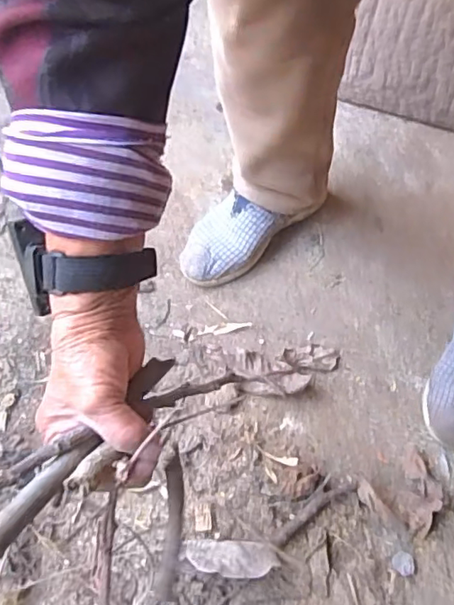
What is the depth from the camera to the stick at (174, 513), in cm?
41.0
